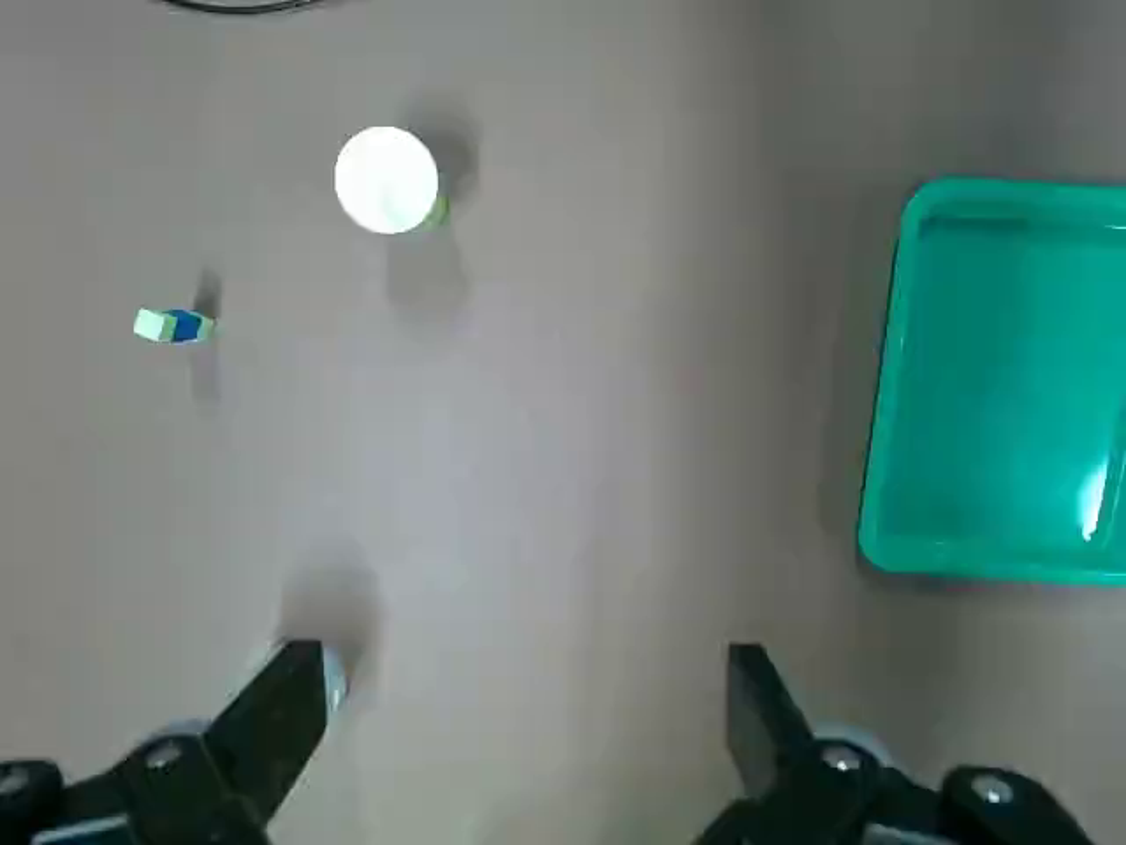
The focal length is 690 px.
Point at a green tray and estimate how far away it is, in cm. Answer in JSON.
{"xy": [998, 426], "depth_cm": 59.9}
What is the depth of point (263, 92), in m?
0.572
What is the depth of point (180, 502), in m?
0.630
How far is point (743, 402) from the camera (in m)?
0.603
